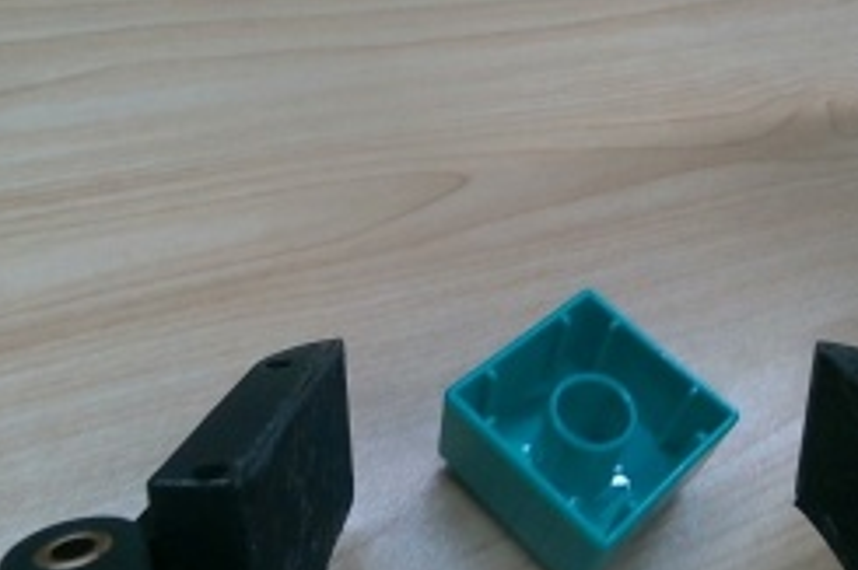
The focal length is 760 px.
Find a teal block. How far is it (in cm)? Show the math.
Position in the image: (548, 435)
Opposite edges: (490, 514), (656, 348)
Apparent span = √((656 - 490)² + (514 - 348)²) = 235 px
Actual span ≈ 3.6 cm
Depth = focal length × actual span / apparent span = 760 × 3.6 / 235 = 11.6 cm
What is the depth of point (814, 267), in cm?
16.5
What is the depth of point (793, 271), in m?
0.164
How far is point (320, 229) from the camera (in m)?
0.152
